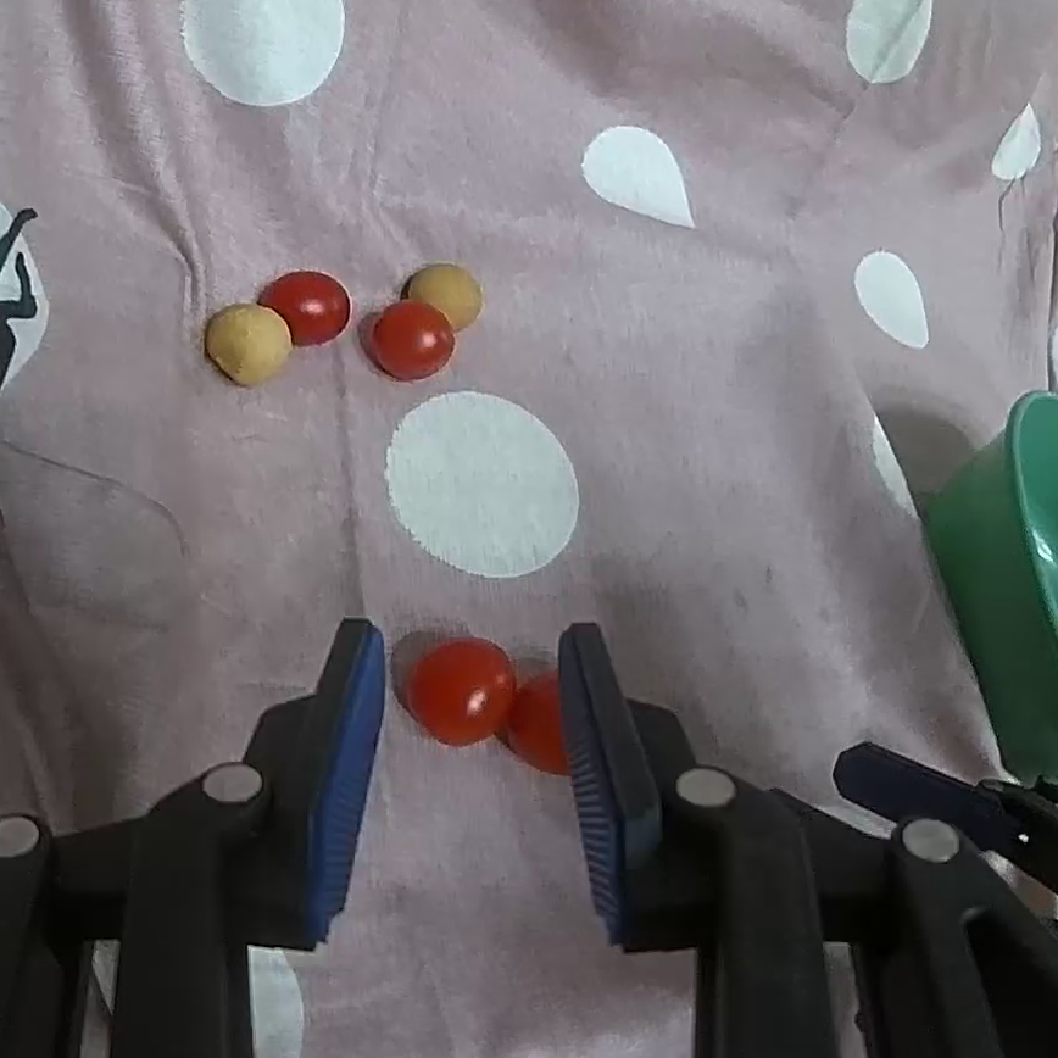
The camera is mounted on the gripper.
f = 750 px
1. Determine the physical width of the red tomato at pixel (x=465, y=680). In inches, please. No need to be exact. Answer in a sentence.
A grasp on the red tomato at pixel (x=465, y=680) requires a jaw opening of about 1 in.
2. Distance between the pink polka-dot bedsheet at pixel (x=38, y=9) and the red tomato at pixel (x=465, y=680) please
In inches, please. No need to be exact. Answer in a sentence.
The red tomato at pixel (x=465, y=680) lies at a distance from the pink polka-dot bedsheet at pixel (x=38, y=9) of about 10 in.
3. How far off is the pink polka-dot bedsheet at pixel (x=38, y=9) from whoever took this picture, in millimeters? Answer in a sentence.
From the viewpoint of this photo, the pink polka-dot bedsheet at pixel (x=38, y=9) is 180 mm away.
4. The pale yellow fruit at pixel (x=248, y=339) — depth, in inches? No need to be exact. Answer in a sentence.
The pale yellow fruit at pixel (x=248, y=339) is at a depth of 9 in.
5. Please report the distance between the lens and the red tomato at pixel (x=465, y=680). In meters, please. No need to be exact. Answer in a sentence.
The estimated depth of the red tomato at pixel (x=465, y=680) from the camera is 0.19 m.
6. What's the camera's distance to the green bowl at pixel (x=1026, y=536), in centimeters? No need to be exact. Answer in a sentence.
The green bowl at pixel (x=1026, y=536) appears at a camera distance of 22 cm.
